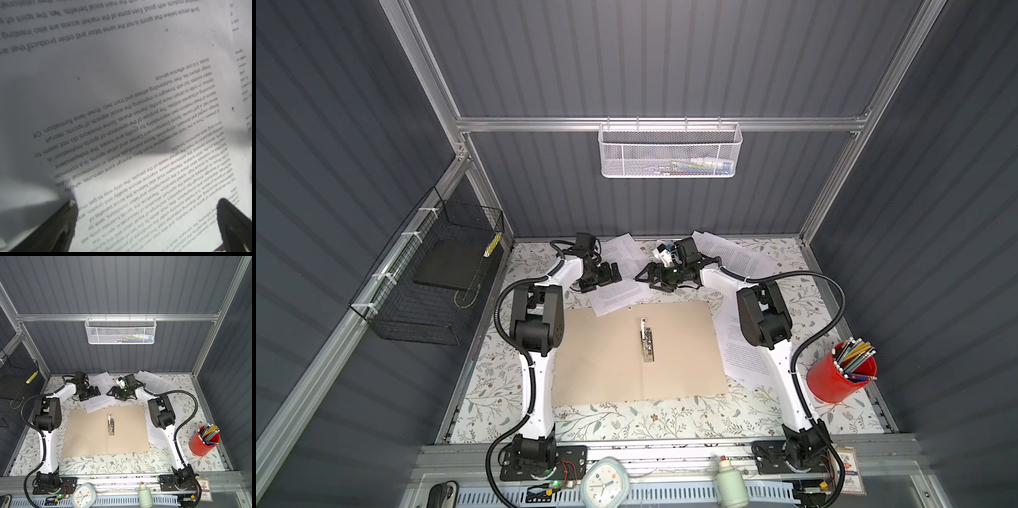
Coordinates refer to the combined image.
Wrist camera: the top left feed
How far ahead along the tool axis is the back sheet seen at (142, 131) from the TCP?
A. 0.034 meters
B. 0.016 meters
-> A.
